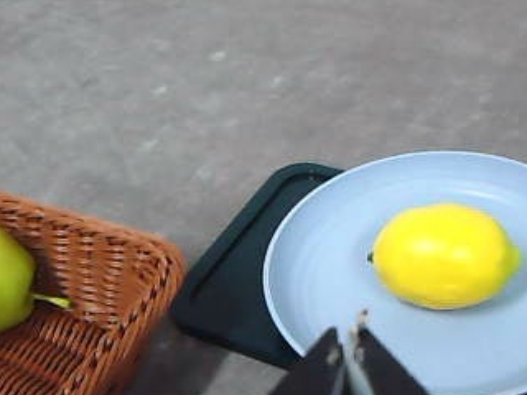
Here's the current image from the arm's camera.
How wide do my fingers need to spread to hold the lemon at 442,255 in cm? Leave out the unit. 6.6
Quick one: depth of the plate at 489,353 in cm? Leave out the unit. 39.3
